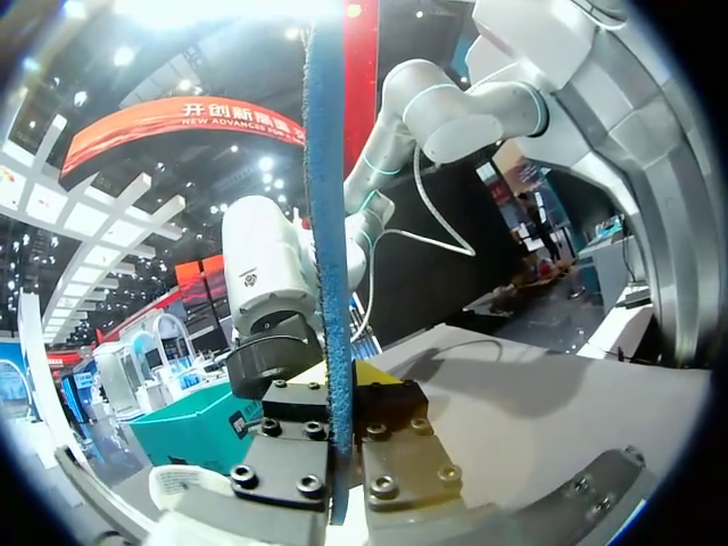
checking depth order, the spot at (280,273) or the spot at (229,167) nearer the camera?
A) the spot at (229,167)
B) the spot at (280,273)
Answer: B
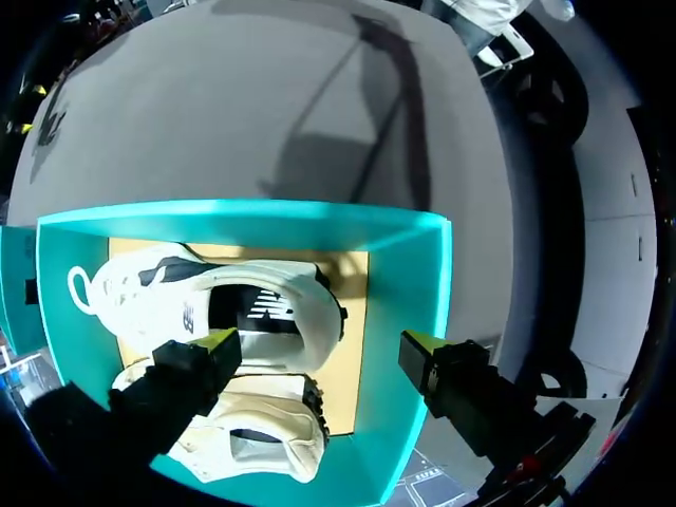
checking depth order, the spot at (169,208) or the spot at (325,137) nearer the camera?
A) the spot at (169,208)
B) the spot at (325,137)
Answer: A
